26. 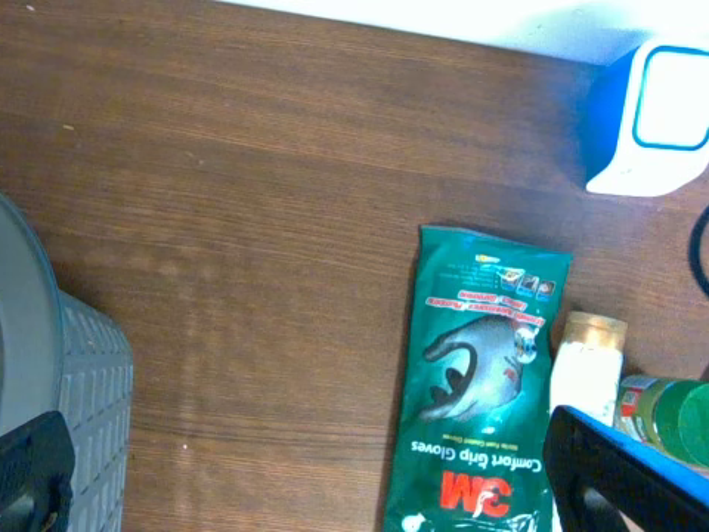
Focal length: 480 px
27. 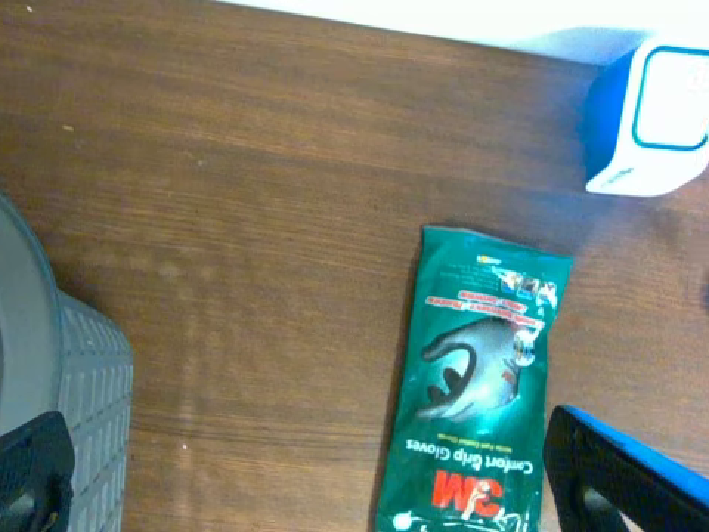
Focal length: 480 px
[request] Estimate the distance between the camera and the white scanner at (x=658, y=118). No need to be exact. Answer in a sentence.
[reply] From the lens, the white scanner at (x=658, y=118) is about 44 centimeters away.
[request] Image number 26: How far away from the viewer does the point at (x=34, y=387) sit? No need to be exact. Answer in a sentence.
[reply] The point at (x=34, y=387) appears at a camera distance of 14 centimeters.
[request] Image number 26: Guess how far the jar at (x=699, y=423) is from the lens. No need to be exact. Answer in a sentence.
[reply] From the look of it, the jar at (x=699, y=423) is 39 centimeters from the camera.
